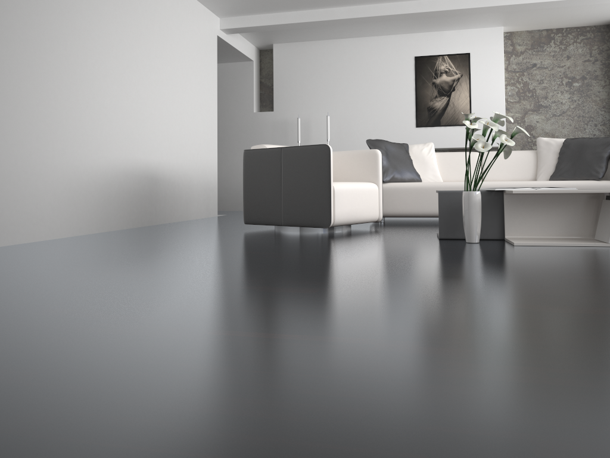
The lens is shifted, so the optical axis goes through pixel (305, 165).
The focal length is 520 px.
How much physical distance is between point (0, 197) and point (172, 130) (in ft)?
7.52

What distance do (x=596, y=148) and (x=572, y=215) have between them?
6.50 ft

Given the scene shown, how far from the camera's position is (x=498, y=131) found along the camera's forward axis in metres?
3.16

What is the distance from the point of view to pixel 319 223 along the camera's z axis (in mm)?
3827

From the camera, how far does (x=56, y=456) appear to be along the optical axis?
677 mm

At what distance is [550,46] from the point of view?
7.24 meters

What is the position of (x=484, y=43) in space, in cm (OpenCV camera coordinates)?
(245, -168, 717)

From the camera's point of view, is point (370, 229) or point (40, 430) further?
point (370, 229)

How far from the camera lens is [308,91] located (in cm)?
772

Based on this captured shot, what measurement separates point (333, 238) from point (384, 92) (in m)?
4.31

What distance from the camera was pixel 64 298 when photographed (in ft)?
5.46

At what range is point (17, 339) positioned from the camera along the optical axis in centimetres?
121

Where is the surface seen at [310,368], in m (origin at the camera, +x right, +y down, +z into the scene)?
(0.01, 0.38, 1.00)

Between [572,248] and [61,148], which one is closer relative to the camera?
[572,248]

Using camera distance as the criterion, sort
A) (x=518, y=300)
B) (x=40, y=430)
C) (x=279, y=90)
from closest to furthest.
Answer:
(x=40, y=430), (x=518, y=300), (x=279, y=90)

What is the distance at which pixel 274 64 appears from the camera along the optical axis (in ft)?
25.8

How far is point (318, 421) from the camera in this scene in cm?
77

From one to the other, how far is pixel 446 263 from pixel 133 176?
3.19 metres

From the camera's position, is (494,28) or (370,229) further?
(494,28)

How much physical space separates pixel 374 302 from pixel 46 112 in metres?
2.96

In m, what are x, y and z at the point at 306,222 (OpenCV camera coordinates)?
(0.01, 0.42, 3.90)

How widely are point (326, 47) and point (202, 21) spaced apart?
7.10 ft

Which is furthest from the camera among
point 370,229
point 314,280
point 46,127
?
point 370,229
